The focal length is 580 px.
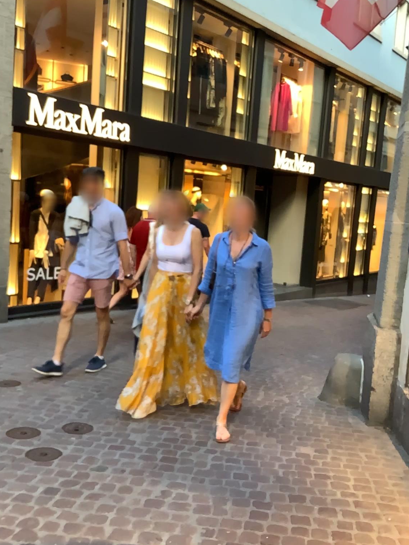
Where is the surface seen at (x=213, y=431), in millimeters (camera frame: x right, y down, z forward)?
(58, 1032, 3786)

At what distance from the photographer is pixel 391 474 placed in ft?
10.9

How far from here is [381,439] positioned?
12.8 feet

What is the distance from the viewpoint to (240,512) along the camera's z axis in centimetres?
274

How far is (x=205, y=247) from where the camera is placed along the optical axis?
4127 mm

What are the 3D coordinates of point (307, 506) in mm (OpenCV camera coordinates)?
(505, 1143, 2836)

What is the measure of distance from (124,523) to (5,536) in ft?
1.63

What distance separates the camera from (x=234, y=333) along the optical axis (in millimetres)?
3925

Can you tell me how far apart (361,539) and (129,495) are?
1.10 metres

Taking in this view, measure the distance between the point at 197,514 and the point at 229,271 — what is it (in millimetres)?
1644

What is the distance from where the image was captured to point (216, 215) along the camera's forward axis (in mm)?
4170

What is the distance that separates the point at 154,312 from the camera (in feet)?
13.7

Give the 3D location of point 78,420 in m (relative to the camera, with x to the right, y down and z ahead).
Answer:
(-0.84, 0.99, 3.92)

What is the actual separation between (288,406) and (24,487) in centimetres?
219

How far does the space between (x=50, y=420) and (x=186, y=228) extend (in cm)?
160

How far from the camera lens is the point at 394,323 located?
4157mm

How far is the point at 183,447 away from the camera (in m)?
3.53
